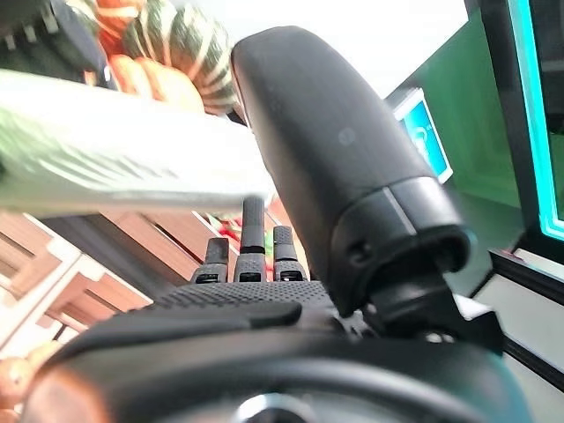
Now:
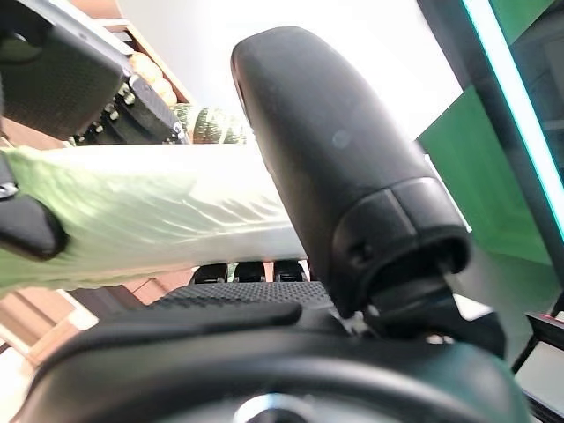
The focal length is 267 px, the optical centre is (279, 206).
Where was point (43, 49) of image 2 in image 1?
out of view
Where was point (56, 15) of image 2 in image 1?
out of view
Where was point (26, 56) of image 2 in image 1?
out of view
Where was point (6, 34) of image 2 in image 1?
out of view
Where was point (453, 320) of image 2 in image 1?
on the gripper
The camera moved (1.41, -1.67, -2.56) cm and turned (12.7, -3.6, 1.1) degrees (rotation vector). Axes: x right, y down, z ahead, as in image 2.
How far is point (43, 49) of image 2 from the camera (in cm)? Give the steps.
Match in image 1: out of view, so can't triangulate
Depth by eye ≈ 13.6 cm
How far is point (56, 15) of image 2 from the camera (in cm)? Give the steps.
Match in image 1: out of view, so can't triangulate
Depth by eye ≈ 13.8 cm
